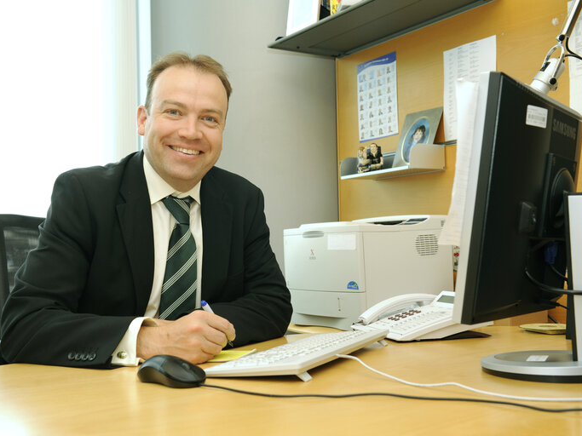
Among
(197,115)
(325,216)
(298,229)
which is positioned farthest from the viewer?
(325,216)

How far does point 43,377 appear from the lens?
104 centimetres

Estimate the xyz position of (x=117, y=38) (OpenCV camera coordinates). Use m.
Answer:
(-0.79, -0.81, 2.58)

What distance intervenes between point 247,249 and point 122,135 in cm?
119

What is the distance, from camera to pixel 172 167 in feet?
5.17

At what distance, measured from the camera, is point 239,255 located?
5.37ft

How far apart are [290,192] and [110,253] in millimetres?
1595

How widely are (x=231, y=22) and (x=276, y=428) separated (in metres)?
2.42

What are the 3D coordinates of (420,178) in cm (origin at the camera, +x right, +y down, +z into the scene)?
(57, -17, 251)

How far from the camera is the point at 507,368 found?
36.5 inches

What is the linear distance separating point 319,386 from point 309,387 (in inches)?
0.7

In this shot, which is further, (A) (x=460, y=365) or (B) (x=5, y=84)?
(B) (x=5, y=84)

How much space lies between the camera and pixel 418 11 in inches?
93.2

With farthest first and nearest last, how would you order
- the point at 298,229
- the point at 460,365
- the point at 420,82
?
the point at 420,82 → the point at 298,229 → the point at 460,365

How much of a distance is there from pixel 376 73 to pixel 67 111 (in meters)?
1.43

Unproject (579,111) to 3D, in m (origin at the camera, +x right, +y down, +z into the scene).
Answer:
(0.96, -0.36, 1.92)

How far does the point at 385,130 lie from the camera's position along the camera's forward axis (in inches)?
106

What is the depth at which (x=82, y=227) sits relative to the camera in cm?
140

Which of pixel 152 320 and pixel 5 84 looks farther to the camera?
pixel 5 84

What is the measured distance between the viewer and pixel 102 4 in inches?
101

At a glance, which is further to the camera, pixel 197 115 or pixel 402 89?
pixel 402 89

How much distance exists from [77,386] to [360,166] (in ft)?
6.11

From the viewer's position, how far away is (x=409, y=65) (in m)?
2.57
